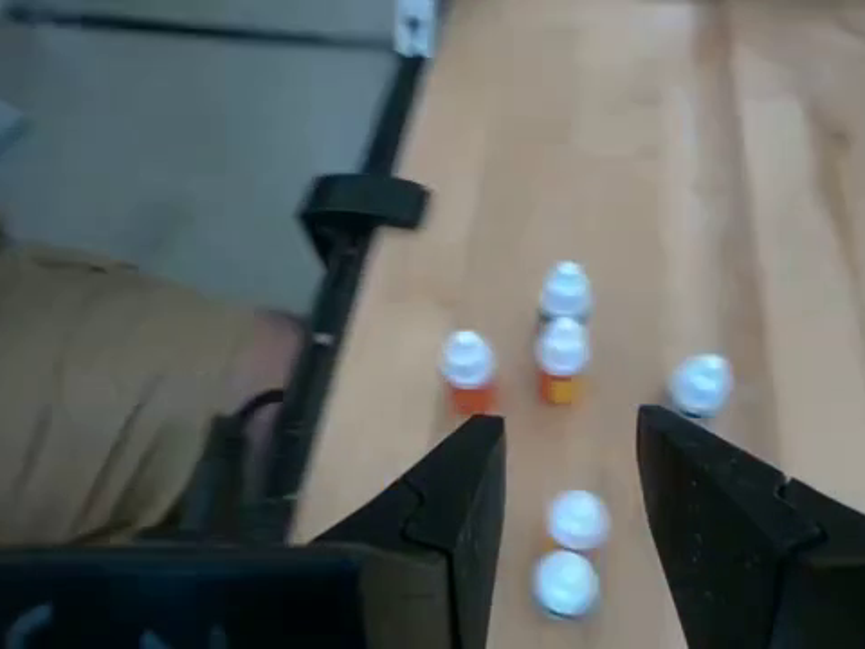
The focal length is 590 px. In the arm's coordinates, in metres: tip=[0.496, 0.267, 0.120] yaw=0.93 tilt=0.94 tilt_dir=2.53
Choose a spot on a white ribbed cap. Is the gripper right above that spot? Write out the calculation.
White ribbed cap: pixel (563, 575)
Where the gripper would land: (562, 531)
Error right in the image ≈ -0.001 m
Error up in the image ≈ -0.012 m
Image right, in the arm's axes = (cos(yaw), sin(yaw)) = (cos(0.93), sin(0.93)) = (0.598, 0.802)
Image up, in the arm's axes = (-sin(yaw), cos(yaw)) = (-0.802, 0.598)
Move = error right × image right + error up × image up = -0.001 × (0.598, 0.802) + (-0.012) × (-0.802, 0.598) = (0.009, -0.008) m
Goal = tip + move = (0.496, 0.267) + (0.009, -0.008) = (0.505, 0.259) m
Distance to move = √(0.009² + (-0.008)²) = 0.012 m
Lined up (within 0.02 m)? 0.012 < 0.02, so yes
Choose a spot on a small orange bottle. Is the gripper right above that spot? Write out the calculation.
Small orange bottle: pixel (467, 354)
Where the gripper would land: (562, 531)
Error right in the image ≈ -0.031 m
Error up in the image ≈ 0.059 m
Image right, in the arm's axes = (cos(yaw), sin(yaw)) = (cos(0.93), sin(0.93)) = (0.598, 0.802)
Image up, in the arm's axes = (-sin(yaw), cos(yaw)) = (-0.802, 0.598)
Move = error right × image right + error up × image up = -0.031 × (0.598, 0.802) + 0.059 × (-0.802, 0.598) = (-0.066, 0.010) m
Goal = tip + move = (0.496, 0.267) + (-0.066, 0.010) = (0.430, 0.277) m
Distance to move = √((-0.066)² + 0.010²) = 0.067 m
Lined up (within 0.02 m)? 0.067 ≥ 0.02, so no
